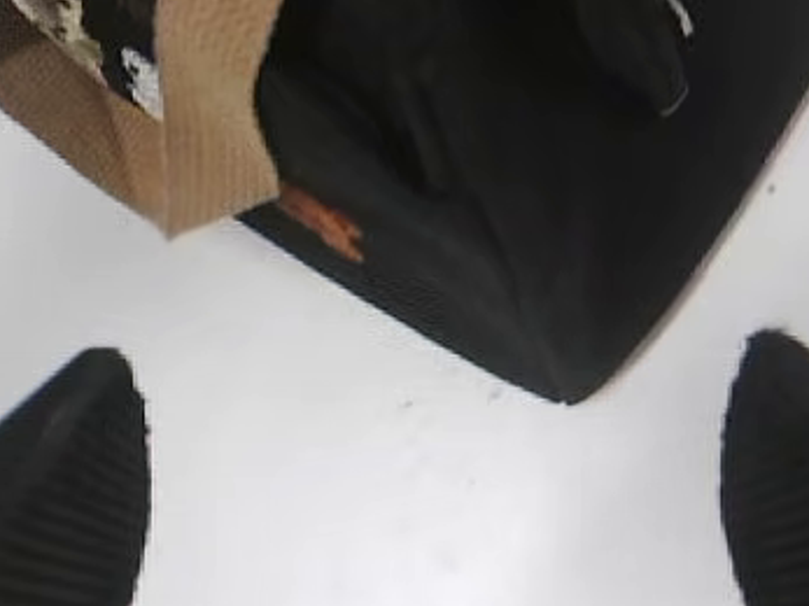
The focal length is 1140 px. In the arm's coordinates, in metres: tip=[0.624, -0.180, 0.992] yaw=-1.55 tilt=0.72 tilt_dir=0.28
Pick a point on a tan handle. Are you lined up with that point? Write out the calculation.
Tan handle: at (192, 168)
Going straight down, the gripper lands at: (593, 482)
Error right in the picture: about -0.087 m
Error up in the picture: about 0.074 m
Picture right, in the arm's axes = (cos(yaw), sin(yaw)) = (cos(-1.55), sin(-1.55)) = (0.021, -1.000)
Picture up, in the arm's axes = (-sin(yaw), cos(yaw)) = (1.000, 0.021)
Move = error right * picture right + error up * picture up = -0.087 * (0.021, -1.000) + 0.074 * (1.000, 0.021) = (0.072, 0.089) m
New position = tip + move = (0.624, -0.180) + (0.072, 0.089) = (0.696, -0.091) m
Length of the move = sqrt(0.072^2 + 0.089^2) = 0.114 m
Lined up (within 0.02 m)? 0.114 >= 0.02, so no
